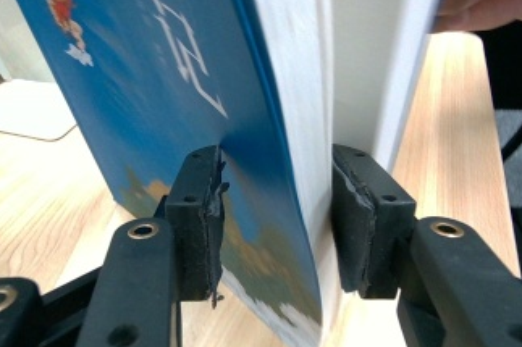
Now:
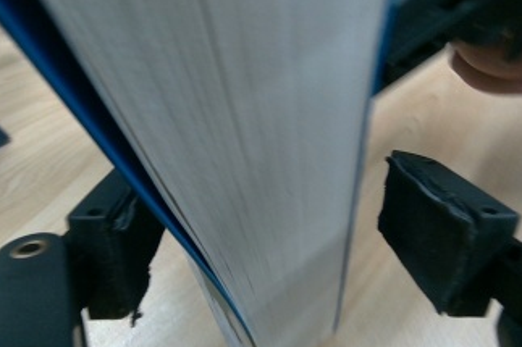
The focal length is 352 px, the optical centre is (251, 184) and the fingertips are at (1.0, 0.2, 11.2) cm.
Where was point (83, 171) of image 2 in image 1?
[82, 232]
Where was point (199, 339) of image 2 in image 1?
[254, 337]
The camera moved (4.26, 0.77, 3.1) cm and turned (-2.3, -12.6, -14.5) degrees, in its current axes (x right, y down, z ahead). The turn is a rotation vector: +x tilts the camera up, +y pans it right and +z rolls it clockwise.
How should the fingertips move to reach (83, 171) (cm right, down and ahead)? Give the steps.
In image 1: (82, 232)
Lens distortion: small
Without the rotation = (82, 232) rotated by (2.3, 12.6, 14.5) degrees = (165, 184)
Parallax in x = 165 - 83 = 82 px
Pixels from centre = 165 - 251 = -86 px
Depth = (focal length * move right - pixels from centre * move ahead) / parallax = (352 * 4.26 - (-86) * 3.1) / 82 = (1499.52 - (-266.6)) / 82 = 1766.12 / 82 = 21.5 cm
Right of the camera = (x - centre x) * depth / focal length = (83 - 251) * 21.5 / 352 = -10.3 cm
Down from the camera = (y - centre y) * depth / focal length = (171 - 184) * 21.5 / 352 = -0.8 cm
From the fingertips = (right, down, depth) - fingertips = (-10.3, -0.8, 21.5) - (1.0, 0.2, 11.2) = (-11.3, -1.0, 10.3) cm
Between the fingers? no
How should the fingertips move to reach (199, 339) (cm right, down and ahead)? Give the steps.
In image 1: (254, 337)
Lens distortion: small
Without the rotation = (254, 337) rotated by (2.3, 12.6, 14.5) degrees = (294, 328)
Parallax in x = 294 - 199 = 95 px
Pixels from centre = 294 - 251 = 43 px
Depth = (focal length * move right - pixels from centre * move ahead) / parallax = (352 * 4.26 - 43 * 3.1) / 95 = (1499.52 - 133.3) / 95 = 1366.22 / 95 = 14.4 cm
Right of the camera = (x - centre x) * depth / focal length = (199 - 251) * 14.4 / 352 = -2.1 cm
Down from the camera = (y - centre y) * depth / focal length = (339 - 184) * 14.4 / 352 = 6.3 cm
From the fingertips = (right, down, depth) - fingertips = (-2.1, 6.3, 14.4) - (1.0, 0.2, 11.2) = (-3.1, 6.1, 3.2) cm
Between the fingers? no
